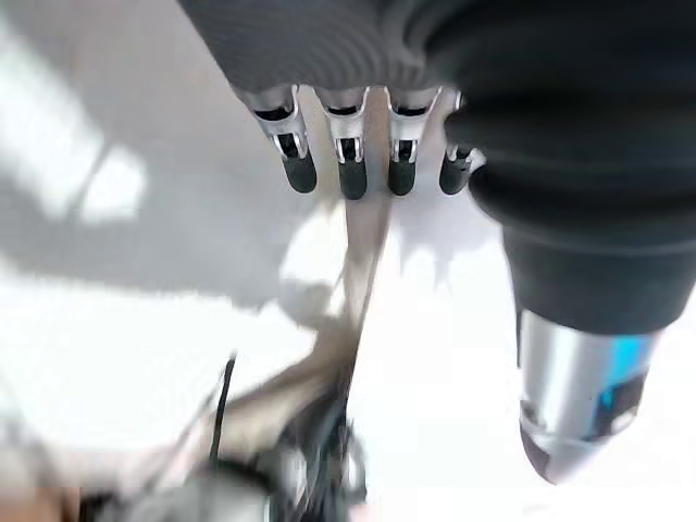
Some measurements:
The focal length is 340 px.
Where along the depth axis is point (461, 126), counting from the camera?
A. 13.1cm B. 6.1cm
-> B
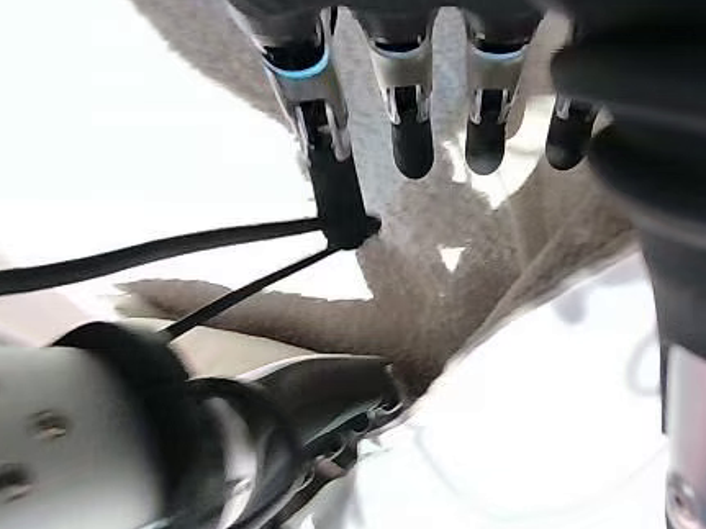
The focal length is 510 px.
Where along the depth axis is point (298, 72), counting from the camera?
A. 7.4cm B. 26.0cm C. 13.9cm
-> C
